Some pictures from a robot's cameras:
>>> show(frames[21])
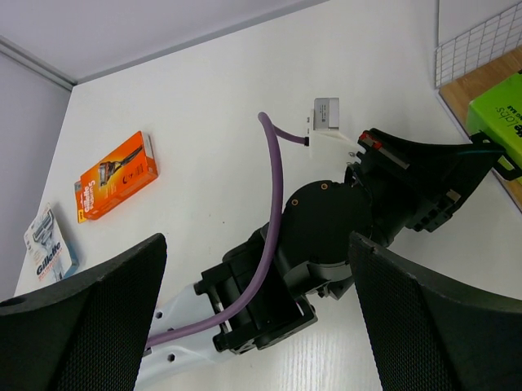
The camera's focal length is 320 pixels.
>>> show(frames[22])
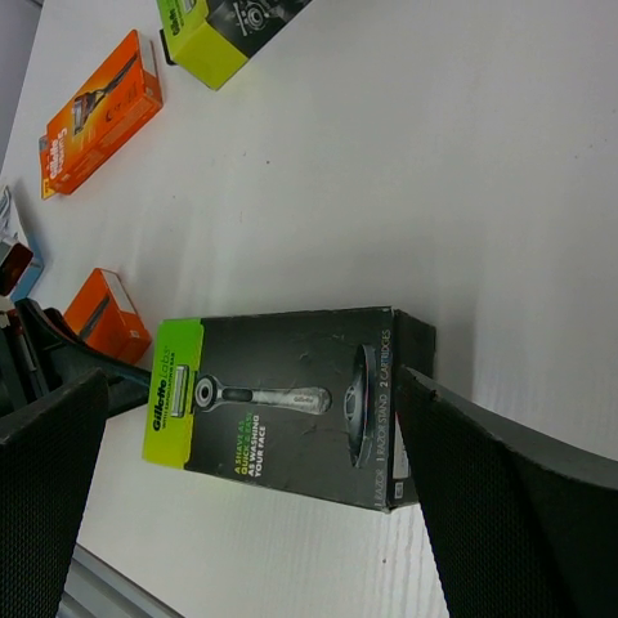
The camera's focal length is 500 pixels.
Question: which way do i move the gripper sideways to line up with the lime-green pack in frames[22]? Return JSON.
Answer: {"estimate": "left"}

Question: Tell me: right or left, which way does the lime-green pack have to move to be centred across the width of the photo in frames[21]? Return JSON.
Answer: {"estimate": "left"}

